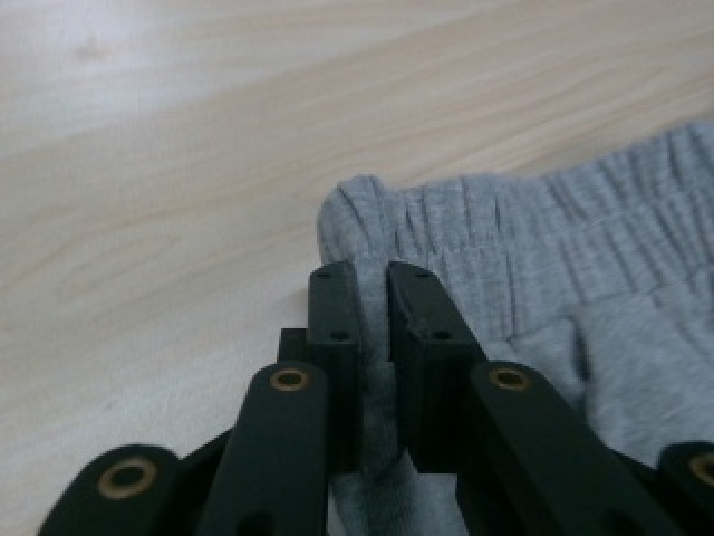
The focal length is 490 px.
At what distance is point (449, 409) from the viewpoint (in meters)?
0.078

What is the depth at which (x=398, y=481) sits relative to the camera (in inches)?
3.57

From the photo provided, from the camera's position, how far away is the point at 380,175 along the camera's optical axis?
0.165m

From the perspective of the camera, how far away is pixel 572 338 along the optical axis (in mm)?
129

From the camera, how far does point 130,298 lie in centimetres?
13.8

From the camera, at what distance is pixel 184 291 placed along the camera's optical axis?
141mm

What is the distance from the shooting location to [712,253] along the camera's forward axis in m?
0.156

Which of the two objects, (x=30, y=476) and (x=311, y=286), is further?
(x=30, y=476)

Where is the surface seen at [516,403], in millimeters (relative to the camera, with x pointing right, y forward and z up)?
(21, 66, -18)

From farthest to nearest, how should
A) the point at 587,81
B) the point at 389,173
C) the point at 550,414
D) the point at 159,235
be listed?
1. the point at 587,81
2. the point at 389,173
3. the point at 159,235
4. the point at 550,414

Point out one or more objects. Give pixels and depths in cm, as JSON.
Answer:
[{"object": "shorts", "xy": [641, 278], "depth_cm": 14.9}]

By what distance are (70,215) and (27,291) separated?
0.085 feet

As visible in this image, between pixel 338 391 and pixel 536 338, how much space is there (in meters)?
0.073

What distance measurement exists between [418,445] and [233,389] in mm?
69

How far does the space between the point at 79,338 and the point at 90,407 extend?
0.020 meters

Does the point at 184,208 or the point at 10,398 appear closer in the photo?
the point at 10,398

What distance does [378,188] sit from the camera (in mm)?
141

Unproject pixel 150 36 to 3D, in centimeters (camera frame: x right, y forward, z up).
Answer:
(-7.6, 17.4, 8.5)
